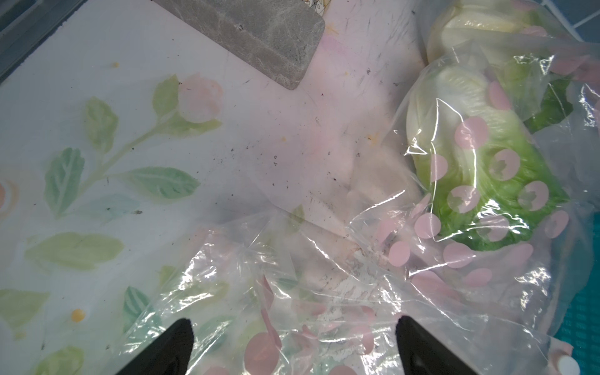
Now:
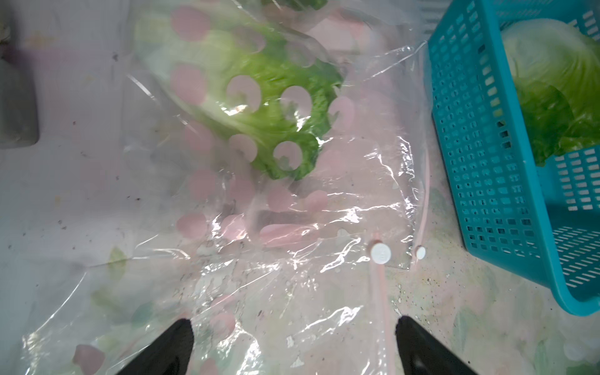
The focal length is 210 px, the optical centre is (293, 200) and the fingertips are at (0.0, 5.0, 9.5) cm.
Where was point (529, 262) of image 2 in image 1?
out of view
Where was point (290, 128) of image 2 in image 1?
[513, 208]
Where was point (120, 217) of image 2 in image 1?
[316, 185]
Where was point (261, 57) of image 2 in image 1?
[530, 148]
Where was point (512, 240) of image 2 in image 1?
out of view
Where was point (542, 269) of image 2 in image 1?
out of view
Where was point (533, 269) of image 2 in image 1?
out of view
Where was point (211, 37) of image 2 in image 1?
[505, 113]
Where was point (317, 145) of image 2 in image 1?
[522, 234]
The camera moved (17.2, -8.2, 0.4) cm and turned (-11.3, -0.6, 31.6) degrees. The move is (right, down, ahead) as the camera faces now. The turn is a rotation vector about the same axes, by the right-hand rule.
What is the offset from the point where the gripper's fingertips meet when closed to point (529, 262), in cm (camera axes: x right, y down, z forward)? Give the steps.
Match in image 1: out of view, so can't triangulate
Estimated depth ≈ 20.9 cm
Right of the camera ≈ 23.6 cm
Down from the camera ≈ 5.7 cm
Offset = (right, down, depth) - fingertips = (23.6, 5.7, 20.9) - (0.0, 5.0, 9.5) = (23.6, 0.7, 11.4) cm
Between the fingers? no
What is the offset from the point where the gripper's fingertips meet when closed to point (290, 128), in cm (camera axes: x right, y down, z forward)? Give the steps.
Match in image 1: (513, 208)
Lens distortion: small
With the camera's turn undone = (513, 208) rotated by (11.3, 0.6, -31.6) degrees = (491, 40)
Shift in x = 491 - 290 = 201 px
Pixels from centre = 491 - 293 = 198 px
Depth = (focal length · move right - pixels from centre · move ahead) / shift = (210 · 17.2 - 198 · 0.4) / 201 = (3612 - 79.2) / 201 = 3532.8 / 201 = 17.6 cm
Right of the camera ≈ -0.2 cm
Down from the camera ≈ -5.7 cm
Offset = (right, down, depth) - fingertips = (-0.2, -5.7, 17.6) - (0.0, 5.0, 9.5) = (-0.2, -10.7, 8.1) cm
Between the fingers? no
